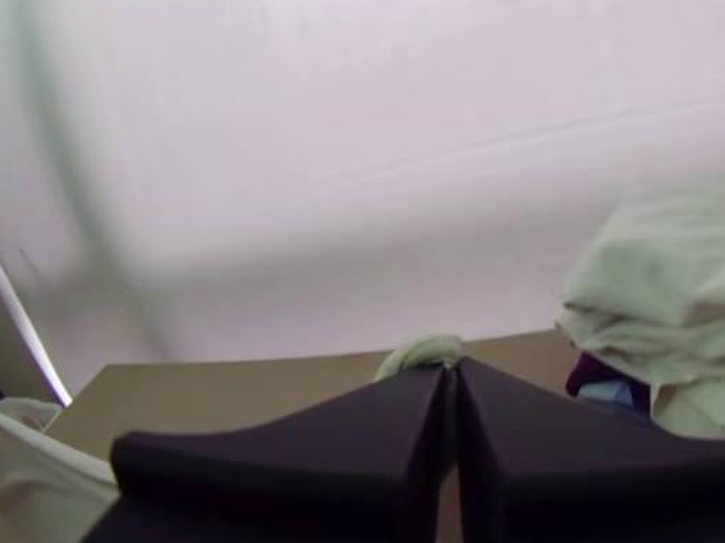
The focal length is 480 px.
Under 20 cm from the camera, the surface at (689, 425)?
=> no
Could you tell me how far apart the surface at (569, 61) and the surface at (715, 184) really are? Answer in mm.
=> 212 mm
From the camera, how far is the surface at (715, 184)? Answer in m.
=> 0.317 m
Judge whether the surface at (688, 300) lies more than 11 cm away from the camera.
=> yes
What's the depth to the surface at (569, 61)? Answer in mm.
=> 441 mm
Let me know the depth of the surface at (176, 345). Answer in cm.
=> 84.4 cm
